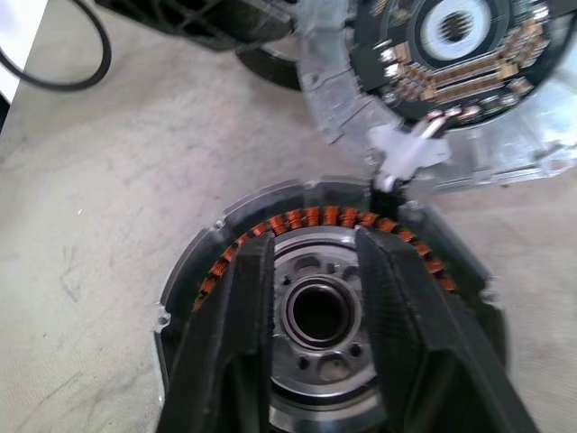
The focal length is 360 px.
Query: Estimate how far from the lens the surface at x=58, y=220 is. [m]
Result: About 0.181 m
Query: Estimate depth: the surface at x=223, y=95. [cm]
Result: About 21.0 cm
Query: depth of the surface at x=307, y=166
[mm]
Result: About 169 mm
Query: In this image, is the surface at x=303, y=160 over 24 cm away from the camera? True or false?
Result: False
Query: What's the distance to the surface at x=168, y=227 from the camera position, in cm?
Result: About 16.5 cm
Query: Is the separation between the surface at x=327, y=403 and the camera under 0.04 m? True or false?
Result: False
